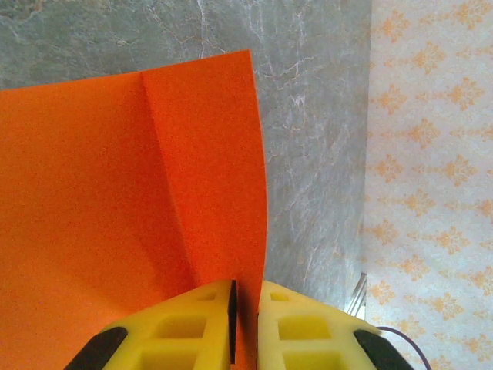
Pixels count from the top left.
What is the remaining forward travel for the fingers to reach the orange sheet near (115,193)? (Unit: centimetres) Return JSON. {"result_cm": 3.6}
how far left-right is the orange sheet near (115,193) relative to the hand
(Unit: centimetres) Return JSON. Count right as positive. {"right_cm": -5.2}
